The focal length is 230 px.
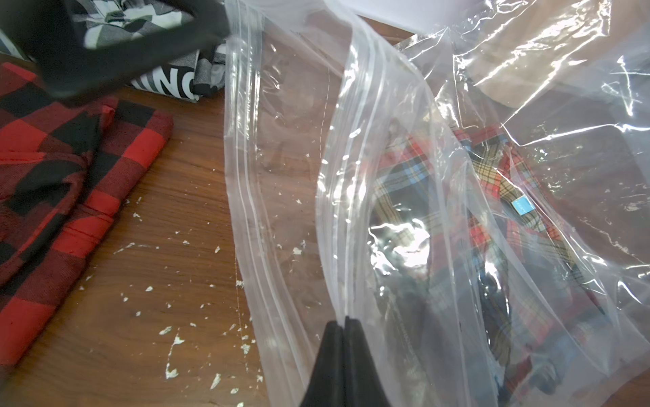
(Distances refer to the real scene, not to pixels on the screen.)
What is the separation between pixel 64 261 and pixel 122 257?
0.037 m

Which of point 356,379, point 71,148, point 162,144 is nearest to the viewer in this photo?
point 356,379

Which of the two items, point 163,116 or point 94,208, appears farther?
point 163,116

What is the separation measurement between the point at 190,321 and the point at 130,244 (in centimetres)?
9.6

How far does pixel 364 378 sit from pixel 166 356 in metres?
0.224

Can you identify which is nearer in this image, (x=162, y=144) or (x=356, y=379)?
(x=356, y=379)

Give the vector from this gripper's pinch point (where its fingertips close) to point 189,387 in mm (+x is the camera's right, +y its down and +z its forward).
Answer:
(-124, 98, 102)

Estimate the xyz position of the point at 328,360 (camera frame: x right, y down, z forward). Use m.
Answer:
(-0.001, 0.046, 0.072)

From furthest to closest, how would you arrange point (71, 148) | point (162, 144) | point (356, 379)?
point (162, 144) > point (71, 148) > point (356, 379)

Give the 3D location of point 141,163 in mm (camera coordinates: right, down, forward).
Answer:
(-197, -39, 236)

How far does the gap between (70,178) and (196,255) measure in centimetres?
11.6

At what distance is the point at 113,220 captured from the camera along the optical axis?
22.9cm

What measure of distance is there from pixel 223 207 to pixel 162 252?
0.071m

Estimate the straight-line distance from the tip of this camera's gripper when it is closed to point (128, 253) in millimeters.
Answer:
241

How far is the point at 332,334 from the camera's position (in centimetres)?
8.3

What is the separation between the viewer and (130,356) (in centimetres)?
19.8

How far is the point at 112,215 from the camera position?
0.761 ft

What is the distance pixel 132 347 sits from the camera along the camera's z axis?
200 mm

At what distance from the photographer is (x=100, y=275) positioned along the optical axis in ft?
0.702

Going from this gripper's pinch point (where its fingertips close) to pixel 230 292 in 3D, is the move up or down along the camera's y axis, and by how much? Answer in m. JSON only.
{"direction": "down", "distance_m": 0.033}

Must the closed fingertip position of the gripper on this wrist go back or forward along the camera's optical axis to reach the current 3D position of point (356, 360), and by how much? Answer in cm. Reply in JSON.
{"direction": "back", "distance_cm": 2.5}

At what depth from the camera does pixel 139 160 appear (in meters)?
0.234

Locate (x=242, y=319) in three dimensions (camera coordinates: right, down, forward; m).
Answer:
(-0.087, 0.106, 0.224)

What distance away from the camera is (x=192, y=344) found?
21.0 cm

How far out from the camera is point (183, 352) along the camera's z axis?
206 mm

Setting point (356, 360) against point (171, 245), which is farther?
point (171, 245)
